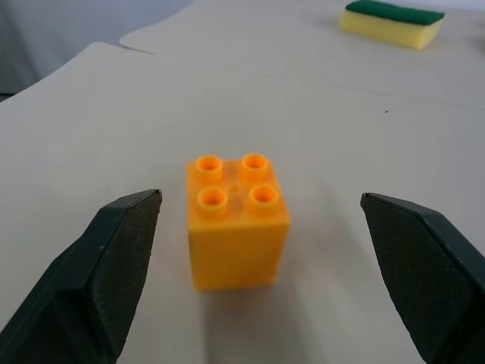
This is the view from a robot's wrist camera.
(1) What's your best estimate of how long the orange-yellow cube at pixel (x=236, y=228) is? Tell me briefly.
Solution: Roughly 49 mm at its longest.
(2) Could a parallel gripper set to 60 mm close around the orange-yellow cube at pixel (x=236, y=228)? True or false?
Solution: True.
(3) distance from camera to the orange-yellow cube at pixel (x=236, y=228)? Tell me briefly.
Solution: Approximately 94 mm.
